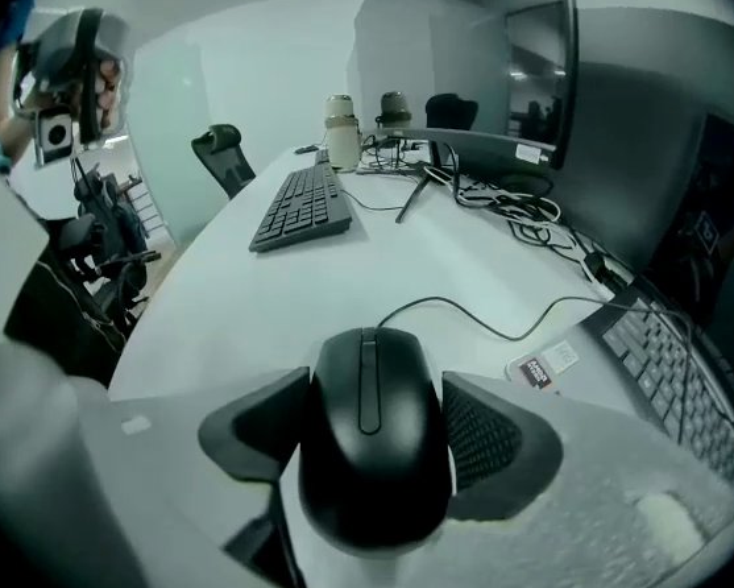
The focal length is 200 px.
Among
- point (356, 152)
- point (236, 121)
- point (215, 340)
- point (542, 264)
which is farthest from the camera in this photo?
point (236, 121)

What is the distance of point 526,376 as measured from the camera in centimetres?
9.2

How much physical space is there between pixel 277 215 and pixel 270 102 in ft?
7.741

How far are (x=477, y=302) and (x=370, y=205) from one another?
232mm

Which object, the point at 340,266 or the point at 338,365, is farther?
the point at 340,266

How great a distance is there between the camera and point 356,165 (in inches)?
19.75

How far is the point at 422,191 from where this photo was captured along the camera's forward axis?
337 mm

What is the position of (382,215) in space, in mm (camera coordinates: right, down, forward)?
(22, -111, 270)

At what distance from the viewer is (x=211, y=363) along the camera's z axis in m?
0.127

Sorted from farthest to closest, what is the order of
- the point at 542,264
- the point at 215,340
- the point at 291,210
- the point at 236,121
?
the point at 236,121 > the point at 291,210 > the point at 542,264 > the point at 215,340

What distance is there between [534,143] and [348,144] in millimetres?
497

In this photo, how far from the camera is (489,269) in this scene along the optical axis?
171 millimetres

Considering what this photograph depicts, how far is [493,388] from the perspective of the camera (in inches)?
2.50

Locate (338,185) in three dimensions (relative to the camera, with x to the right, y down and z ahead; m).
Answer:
(-0.051, -0.187, 0.314)

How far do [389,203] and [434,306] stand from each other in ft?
0.716

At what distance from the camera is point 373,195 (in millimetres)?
332

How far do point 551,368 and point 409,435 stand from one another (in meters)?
0.097

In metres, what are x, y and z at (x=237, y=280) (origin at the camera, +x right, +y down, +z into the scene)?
(-0.137, -0.013, 0.192)

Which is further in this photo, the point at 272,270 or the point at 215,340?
the point at 272,270

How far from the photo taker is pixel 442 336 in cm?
12.9

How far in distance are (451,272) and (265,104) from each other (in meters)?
2.567

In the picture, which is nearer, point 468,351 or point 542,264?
point 468,351

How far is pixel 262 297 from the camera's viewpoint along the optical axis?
6.75 inches
